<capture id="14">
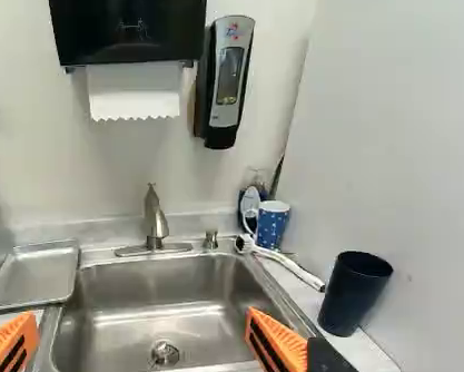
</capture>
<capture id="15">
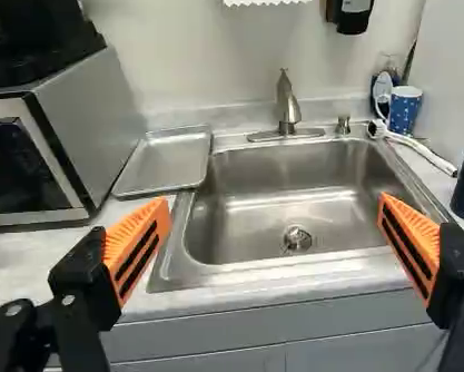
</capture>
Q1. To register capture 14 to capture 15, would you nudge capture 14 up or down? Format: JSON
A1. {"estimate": "up"}

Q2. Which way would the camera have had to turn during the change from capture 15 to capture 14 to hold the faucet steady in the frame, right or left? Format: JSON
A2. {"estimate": "left"}

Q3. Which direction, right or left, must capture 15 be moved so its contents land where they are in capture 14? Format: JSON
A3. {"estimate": "left"}

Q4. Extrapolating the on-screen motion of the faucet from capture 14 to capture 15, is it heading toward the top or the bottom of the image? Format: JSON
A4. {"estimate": "the top"}

